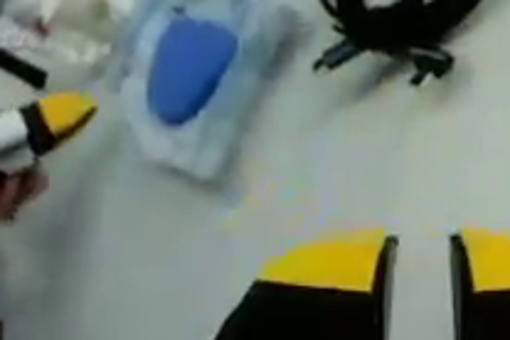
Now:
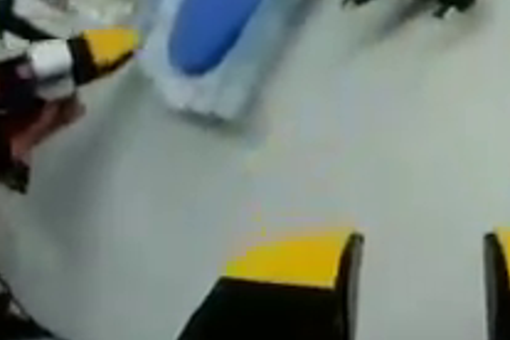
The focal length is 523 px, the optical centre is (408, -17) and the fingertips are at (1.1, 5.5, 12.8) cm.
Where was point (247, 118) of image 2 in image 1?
[225, 177]
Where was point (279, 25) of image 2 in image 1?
[254, 81]
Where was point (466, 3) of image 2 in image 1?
[443, 69]
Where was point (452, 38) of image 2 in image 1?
[430, 103]
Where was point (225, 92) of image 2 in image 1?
[203, 150]
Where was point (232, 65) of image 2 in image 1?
[209, 119]
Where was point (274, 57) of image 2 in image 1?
[251, 114]
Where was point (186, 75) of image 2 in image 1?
[164, 124]
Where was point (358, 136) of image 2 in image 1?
[338, 202]
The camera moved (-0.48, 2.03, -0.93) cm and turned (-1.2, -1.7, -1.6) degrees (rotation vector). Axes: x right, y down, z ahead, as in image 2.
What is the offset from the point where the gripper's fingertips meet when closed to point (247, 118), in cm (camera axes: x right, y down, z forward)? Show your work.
Match in image 1: (225, 177)
Lens distortion: too large to triangulate
Estimated depth ~ 26.2 cm
Right of the camera ~ -8.6 cm
Down from the camera ~ 7.2 cm
From the fingertips = (right, down, depth) - fingertips = (-8.6, 7.2, 26.2) - (1.1, 5.5, 12.8) = (-9.7, 1.7, 13.4) cm
Between the fingers? no
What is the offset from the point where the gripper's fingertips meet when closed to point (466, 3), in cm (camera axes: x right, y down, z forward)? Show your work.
Match in image 1: (443, 69)
Lens distortion: small
Corrected for the turn = (443, 69) rotated by (1.2, 1.7, 1.6) degrees = (456, 59)
Disparity in y = 59 - 3 = 56 px
Pixels from centre = 59 - (-17) = 76 px
Depth = (focal length * move down - pixels from centre * move ahead) / disparity = (523 * 2.03 - 76 * (-0.93)) / 56 = (1061.69 - (-70.68)) / 56 = 1132.37 / 56 = 20.2 cm
Right of the camera = (x - centre x) * depth / focal length = (466 - 408) * 20.2 / 523 = 2.2 cm
Down from the camera = (y - centre y) * depth / focal length = (3 - (-17)) * 20.2 / 523 = 0.8 cm
From the fingertips = (right, down, depth) - fingertips = (2.2, 0.8, 20.2) - (1.1, 5.5, 12.8) = (1.1, -4.7, 7.4) cm
Between the fingers? no
